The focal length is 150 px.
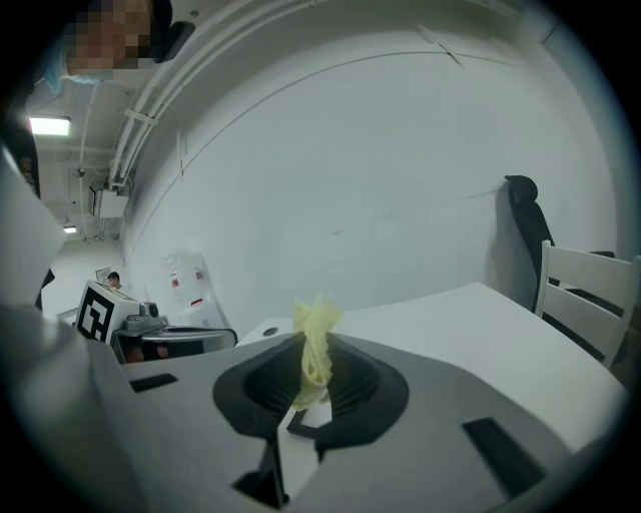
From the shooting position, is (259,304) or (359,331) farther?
(259,304)

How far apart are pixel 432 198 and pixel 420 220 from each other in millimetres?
125

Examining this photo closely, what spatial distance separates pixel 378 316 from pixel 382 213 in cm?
47.2

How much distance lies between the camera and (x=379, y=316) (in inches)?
17.46

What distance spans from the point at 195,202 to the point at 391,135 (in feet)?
4.915

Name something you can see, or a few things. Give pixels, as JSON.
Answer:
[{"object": "yellow cloth", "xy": [317, 336]}]

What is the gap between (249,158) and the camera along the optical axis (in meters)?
0.837

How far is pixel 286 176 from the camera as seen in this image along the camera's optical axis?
789mm

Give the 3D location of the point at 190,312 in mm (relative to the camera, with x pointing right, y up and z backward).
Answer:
(-987, -423, -917)

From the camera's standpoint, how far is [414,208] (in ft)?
2.072

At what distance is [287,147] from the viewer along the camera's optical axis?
0.759m

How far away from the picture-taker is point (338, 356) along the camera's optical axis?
8.9cm

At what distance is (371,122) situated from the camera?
0.613 m

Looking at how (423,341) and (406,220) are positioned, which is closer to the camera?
(423,341)

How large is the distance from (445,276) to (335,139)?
2.964 feet

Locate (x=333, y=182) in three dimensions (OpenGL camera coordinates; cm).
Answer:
(6.8, 37.9, -72.5)

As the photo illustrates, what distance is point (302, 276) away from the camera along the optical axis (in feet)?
2.791

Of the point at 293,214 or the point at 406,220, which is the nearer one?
the point at 406,220
